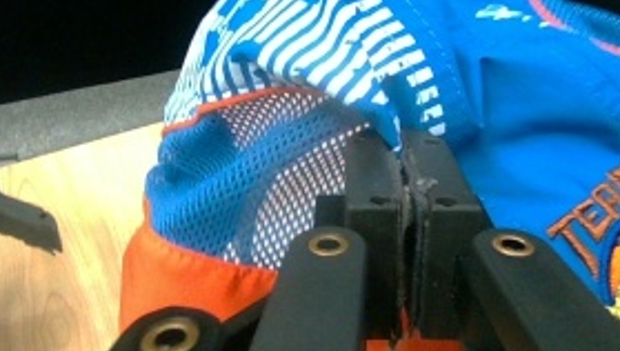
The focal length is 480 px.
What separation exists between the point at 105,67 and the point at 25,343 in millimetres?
1106

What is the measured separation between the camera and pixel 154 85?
1417 mm

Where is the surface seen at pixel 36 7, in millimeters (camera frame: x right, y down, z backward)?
(-617, -382, -1113)

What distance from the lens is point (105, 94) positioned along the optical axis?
137.5 centimetres

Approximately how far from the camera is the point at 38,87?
4.169 ft

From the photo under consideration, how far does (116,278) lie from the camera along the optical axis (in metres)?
0.371

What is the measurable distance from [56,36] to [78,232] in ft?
3.177

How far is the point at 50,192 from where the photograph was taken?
1.401 ft

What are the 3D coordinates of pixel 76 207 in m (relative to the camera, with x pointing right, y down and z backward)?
(-0.193, 0.026, -0.417)

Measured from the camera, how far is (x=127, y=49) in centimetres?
128.8

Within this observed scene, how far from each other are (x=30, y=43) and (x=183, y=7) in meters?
0.365

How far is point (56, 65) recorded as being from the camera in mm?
1242

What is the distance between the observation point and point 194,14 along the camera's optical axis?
1279 millimetres

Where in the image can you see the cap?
(496, 72)

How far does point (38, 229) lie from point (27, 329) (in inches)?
4.60
